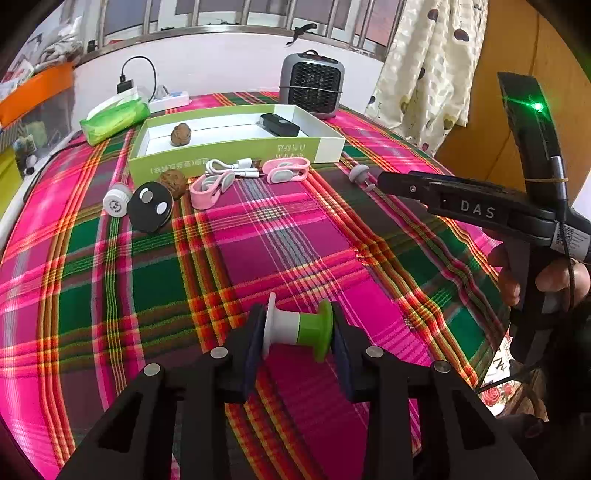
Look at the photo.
I want to know how far the spot at (144, 255) is from the camera. [mm] A rough figure will do. Number only.
Answer: 140
I want to know how far the spot at (351, 315) is from the camera. [mm] A rough figure will do. Number only.
Answer: 138
I want to know how far the spot at (299, 362) is from the camera. [mm] A rough figure will do. Number only.
Answer: 113
I want to know how far the spot at (185, 115) is from the camera. [mm] A rough figure will do. Number only.
Answer: 259
I want to know how far the spot at (254, 424) is from the camera. [mm] A rough figure will do. Number only.
Answer: 87
